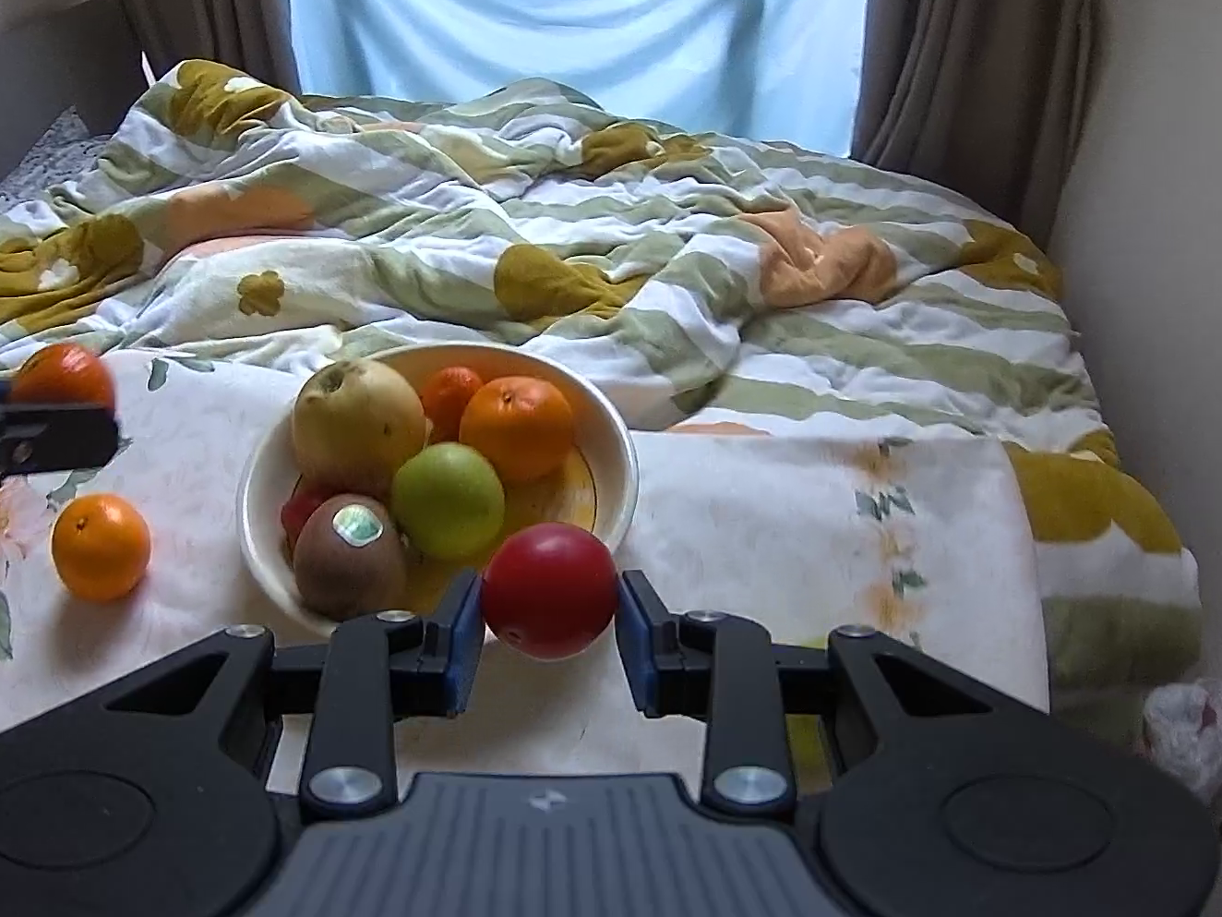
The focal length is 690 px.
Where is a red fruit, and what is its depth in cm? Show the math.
Location: (550, 590)
Opposite edges: (500, 640), (600, 540)
Apparent span = √((600 - 500)² + (640 - 540)²) = 141 px
Physical span ≈ 2.8 cm
Depth = focal length × physical span / apparent span = 690 × 2.8 / 141 = 13.7 cm
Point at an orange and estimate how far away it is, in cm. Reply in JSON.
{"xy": [100, 546], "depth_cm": 28.7}
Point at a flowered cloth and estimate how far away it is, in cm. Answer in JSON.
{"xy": [813, 521], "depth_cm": 34.0}
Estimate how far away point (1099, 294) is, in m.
0.84
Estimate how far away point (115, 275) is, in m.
0.90
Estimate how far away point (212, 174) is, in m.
0.97
